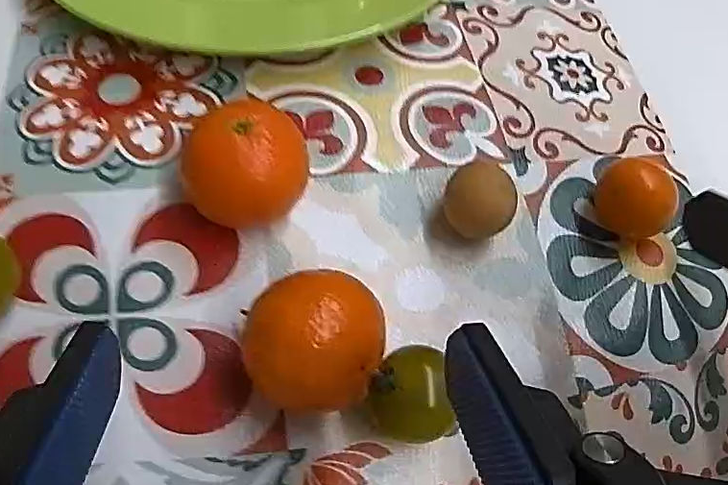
To wedge a folded napkin into the gap between the brown fruit at <479, 198> and the large orange at <244, 162>, which side of the large orange at <244, 162> should it go against, from the camera's view: left or right?
Answer:
Right.
Tallying items from right to left across the image, does the brown fruit at <479, 198> get tallied before the large orange at <244, 162>?
Answer:
Yes.
Viewing this photo on a small screen that starts at the top and scrolls down, which of the small green fruit at <412, 393> or the large orange at <244, 162> comes into view last?
Answer:
The small green fruit.
If you cut the photo in half but wanted to keep the part of the green plate at <242, 9>, which half would you keep, right or left?
Answer:
Left.
